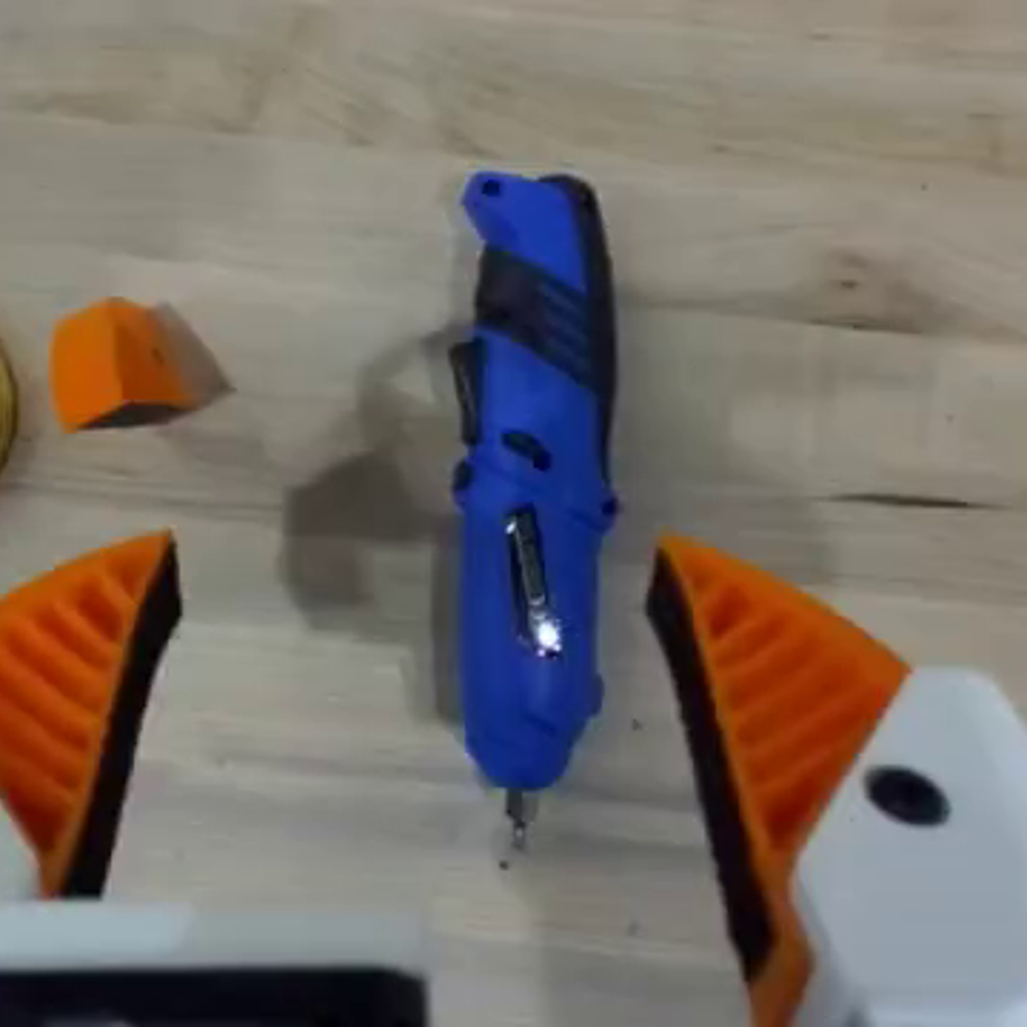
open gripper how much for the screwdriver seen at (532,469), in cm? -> About 5.2 centimeters
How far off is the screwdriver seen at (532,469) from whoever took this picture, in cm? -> About 34.0 centimeters
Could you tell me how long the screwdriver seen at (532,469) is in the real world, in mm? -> About 204 millimeters
